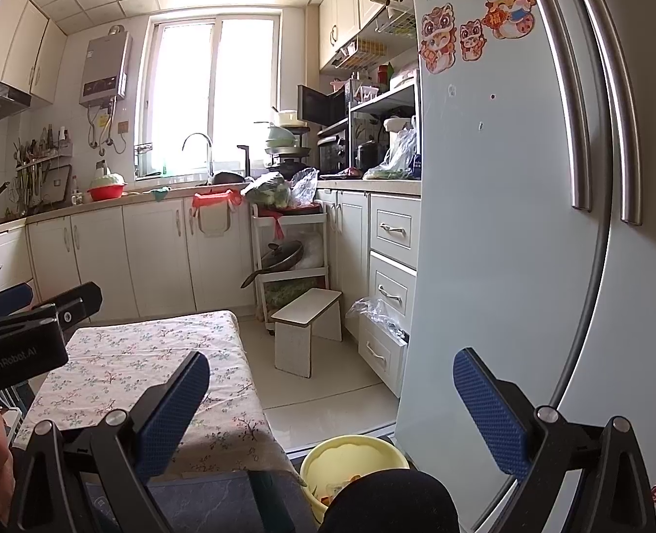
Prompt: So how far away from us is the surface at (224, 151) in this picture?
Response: I'd say 198.3 cm.

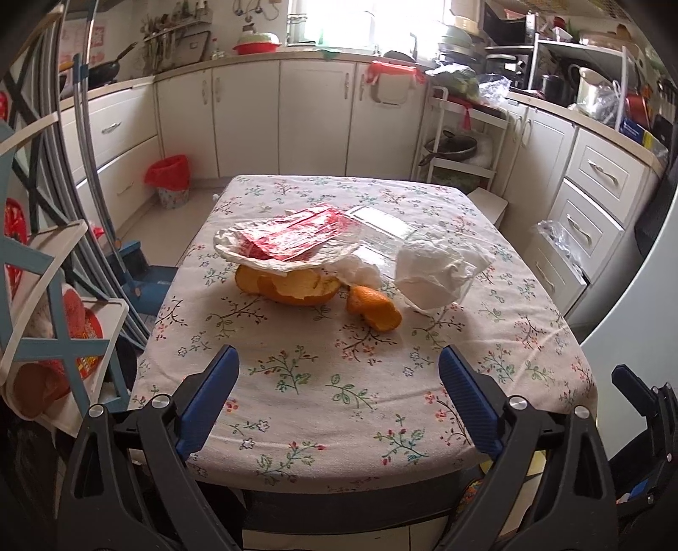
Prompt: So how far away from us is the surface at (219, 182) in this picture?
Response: I'd say 135.1 cm.

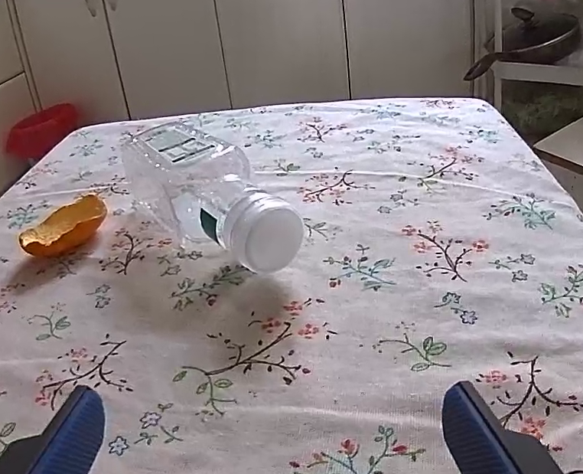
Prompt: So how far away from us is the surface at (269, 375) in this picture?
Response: I'd say 20.0 cm.

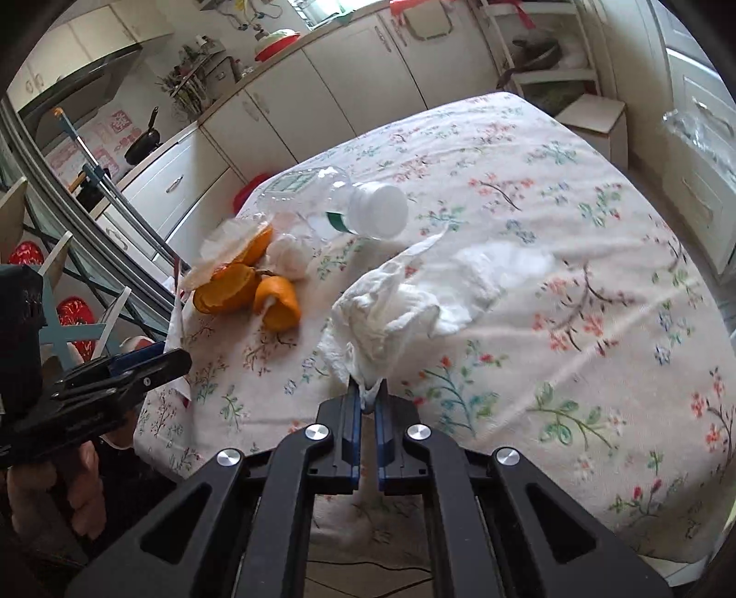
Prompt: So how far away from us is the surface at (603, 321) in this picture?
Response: I'd say 9.6 cm.

